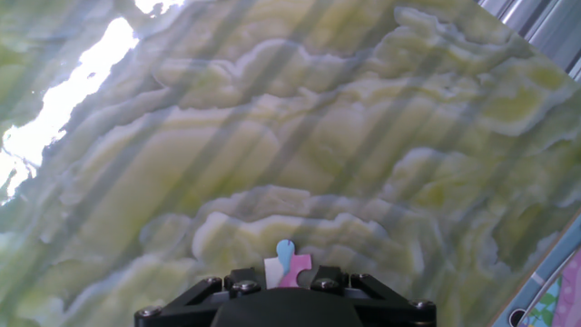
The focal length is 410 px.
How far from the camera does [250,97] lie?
0.873 ft

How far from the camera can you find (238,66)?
267 millimetres

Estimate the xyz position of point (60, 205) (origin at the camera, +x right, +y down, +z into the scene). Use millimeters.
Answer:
(-146, 29, 259)

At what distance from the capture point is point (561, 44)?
27.7 centimetres

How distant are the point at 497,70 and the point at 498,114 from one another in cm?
3.0

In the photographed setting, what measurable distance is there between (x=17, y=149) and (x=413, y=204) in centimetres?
25.4

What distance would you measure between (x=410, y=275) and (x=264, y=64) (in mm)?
166

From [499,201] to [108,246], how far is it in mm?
253

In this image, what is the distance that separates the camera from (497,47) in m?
0.27

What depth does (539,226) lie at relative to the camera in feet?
0.88

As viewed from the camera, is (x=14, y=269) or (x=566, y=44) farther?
(x=566, y=44)

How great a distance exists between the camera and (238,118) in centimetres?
26.5

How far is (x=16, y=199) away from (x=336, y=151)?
0.20m

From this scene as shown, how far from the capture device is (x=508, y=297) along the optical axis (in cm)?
26.6

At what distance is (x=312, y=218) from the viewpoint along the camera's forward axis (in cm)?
26.5

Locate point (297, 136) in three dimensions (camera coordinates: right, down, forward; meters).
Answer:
(0.003, -0.015, 0.266)

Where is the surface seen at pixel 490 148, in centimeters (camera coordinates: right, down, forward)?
(13.0, -0.7, 27.0)

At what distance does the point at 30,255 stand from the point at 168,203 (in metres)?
0.09

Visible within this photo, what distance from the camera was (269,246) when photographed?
0.26 meters
